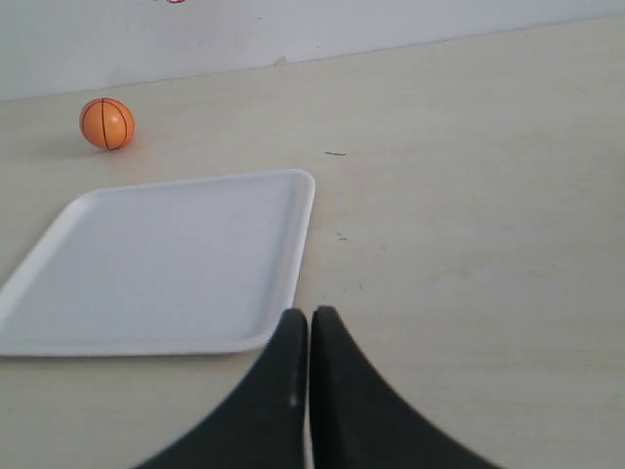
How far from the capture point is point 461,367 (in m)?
0.274

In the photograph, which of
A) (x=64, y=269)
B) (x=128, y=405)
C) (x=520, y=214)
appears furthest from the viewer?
(x=64, y=269)

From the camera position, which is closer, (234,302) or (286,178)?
(234,302)

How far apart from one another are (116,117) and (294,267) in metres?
0.317

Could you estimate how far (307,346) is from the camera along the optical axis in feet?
0.318

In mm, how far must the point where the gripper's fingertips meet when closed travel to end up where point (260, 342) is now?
202

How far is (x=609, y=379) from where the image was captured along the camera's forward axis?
249mm

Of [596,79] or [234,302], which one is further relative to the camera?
[596,79]

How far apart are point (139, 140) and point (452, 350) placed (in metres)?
0.461

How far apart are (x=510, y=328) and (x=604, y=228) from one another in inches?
4.12

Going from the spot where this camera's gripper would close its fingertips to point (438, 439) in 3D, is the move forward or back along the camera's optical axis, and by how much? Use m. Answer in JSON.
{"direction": "back", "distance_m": 0.054}

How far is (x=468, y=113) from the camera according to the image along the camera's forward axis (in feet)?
1.532

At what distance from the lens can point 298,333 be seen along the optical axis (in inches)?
3.97

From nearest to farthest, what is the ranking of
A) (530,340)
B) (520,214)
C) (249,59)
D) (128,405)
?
(530,340)
(128,405)
(520,214)
(249,59)

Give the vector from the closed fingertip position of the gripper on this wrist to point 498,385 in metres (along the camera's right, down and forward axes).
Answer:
(0.101, 0.060, 0.141)

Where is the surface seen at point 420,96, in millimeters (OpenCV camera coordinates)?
(116, -126, 515)

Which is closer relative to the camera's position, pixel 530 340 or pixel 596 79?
pixel 530 340

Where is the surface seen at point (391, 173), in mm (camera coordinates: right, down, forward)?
(70, -36, 424)

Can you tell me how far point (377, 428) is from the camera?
0.069 metres

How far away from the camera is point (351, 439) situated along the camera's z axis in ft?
0.216

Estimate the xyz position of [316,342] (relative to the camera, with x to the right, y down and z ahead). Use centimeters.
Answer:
(0.1, 2.6, 9.9)

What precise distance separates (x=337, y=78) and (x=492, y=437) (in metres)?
0.455

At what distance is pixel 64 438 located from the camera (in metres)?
0.304

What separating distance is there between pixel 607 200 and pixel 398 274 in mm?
155

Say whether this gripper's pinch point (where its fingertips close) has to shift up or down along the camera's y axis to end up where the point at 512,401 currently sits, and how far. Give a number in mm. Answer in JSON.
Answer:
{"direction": "down", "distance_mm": 65}

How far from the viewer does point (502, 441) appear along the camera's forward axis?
0.240 meters

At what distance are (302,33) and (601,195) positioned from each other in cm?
43.0
